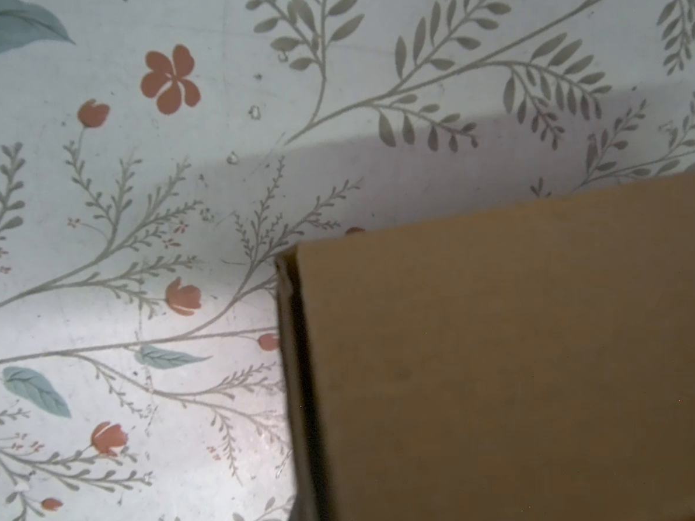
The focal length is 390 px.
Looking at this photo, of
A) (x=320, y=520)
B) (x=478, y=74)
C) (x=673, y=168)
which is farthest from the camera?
(x=673, y=168)

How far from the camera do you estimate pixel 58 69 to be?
103mm

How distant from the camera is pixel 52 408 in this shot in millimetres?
122

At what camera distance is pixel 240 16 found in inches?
4.30

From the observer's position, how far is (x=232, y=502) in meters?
0.14

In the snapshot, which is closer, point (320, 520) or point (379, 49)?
point (320, 520)

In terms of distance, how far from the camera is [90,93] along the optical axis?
0.11m

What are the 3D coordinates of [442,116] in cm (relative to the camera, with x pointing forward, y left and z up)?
(12.7, -3.0, 4.3)

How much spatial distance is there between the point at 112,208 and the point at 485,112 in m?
0.12

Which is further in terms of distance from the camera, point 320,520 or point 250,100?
point 250,100

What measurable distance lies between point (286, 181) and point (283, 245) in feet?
0.06

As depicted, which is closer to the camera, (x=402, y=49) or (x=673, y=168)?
(x=402, y=49)

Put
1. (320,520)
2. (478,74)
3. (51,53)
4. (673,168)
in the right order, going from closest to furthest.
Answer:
(320,520) → (51,53) → (478,74) → (673,168)

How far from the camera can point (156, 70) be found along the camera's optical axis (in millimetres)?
108

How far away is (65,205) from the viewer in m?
0.11

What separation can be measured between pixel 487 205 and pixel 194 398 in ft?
0.39

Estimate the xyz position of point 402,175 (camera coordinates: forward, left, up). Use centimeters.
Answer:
(12.9, -1.8, 2.6)

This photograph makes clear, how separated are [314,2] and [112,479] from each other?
0.16 metres

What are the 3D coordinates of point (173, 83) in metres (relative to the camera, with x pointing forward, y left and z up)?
(0.109, 0.050, 0.047)

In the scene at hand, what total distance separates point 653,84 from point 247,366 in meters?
0.17

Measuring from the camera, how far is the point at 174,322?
0.12 m

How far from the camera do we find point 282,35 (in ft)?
0.37

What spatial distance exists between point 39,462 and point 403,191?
0.15 m
